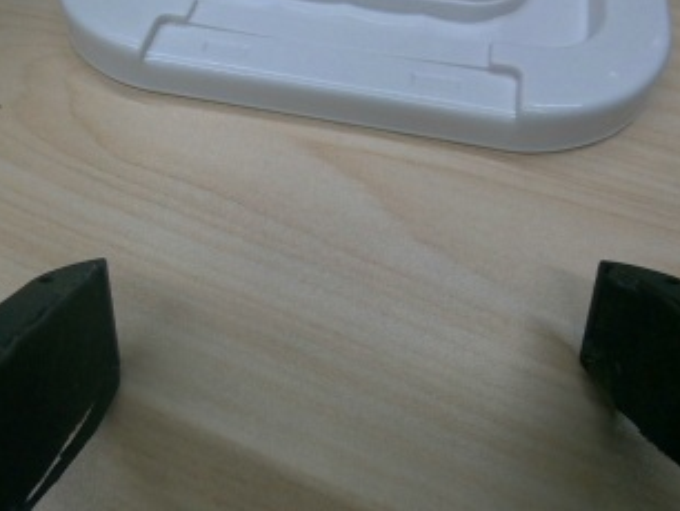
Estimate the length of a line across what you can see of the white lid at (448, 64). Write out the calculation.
Real size ≈ 14.6 cm
Opposite edges: (92, 64), (663, 64)
Size in the image = 663 - 92 = 571 px
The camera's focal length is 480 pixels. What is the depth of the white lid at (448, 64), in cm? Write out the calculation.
Depth = focal length · real size / size in the image = 480 · 14.6 / 571 = 12.3 cm
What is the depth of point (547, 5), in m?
0.14
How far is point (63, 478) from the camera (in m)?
0.09
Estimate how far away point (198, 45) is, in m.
0.12
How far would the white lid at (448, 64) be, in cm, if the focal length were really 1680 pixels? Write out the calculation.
Depth = focal length · real size / size in the image = 1680 · 14.6 / 571 = 43.0 cm
